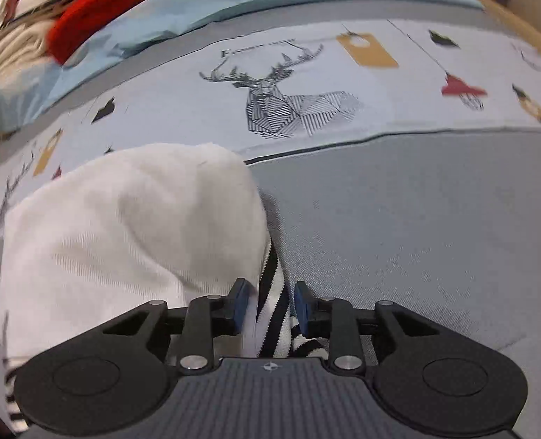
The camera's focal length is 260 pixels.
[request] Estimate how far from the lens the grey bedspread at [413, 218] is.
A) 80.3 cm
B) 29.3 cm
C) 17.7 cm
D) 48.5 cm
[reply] C
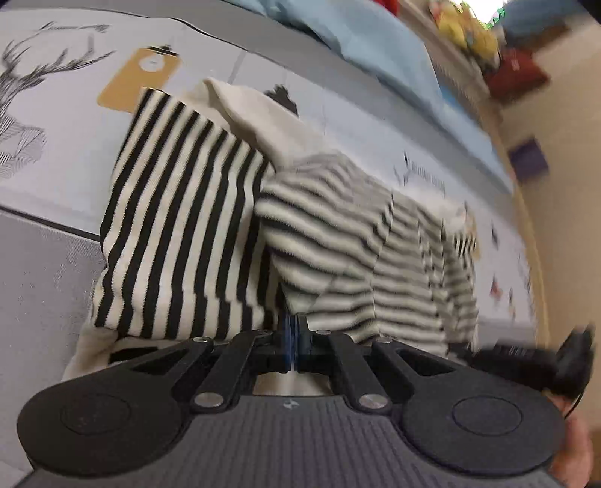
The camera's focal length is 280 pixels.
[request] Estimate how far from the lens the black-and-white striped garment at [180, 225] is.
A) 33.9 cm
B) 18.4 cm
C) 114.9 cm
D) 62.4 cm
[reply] B
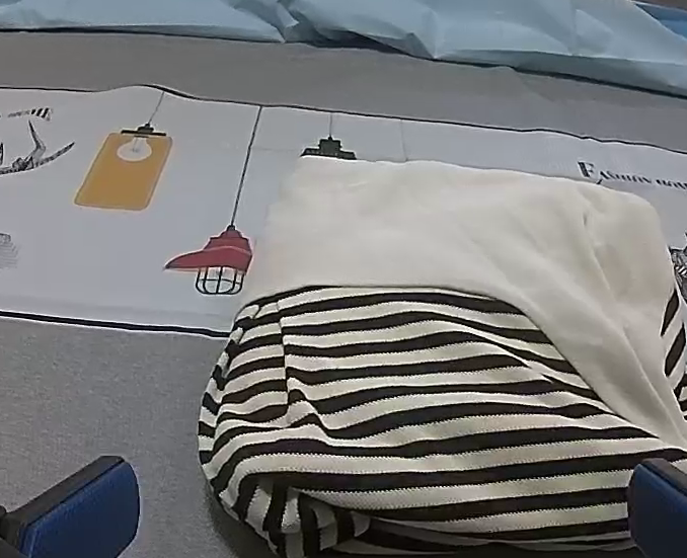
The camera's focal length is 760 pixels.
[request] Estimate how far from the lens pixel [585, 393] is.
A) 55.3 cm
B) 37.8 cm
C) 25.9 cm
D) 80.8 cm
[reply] B
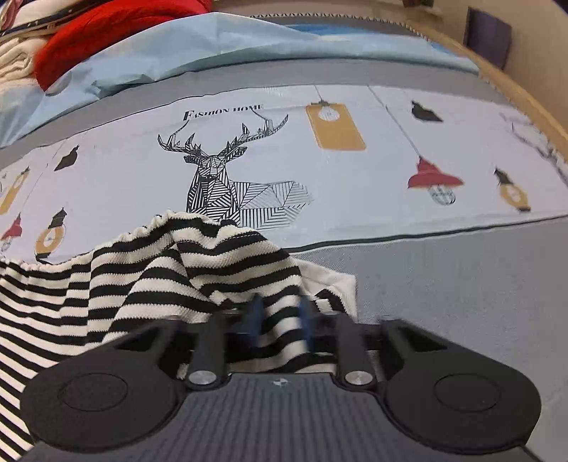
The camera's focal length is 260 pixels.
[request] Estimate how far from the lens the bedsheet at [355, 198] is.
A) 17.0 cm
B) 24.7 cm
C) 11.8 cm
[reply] B
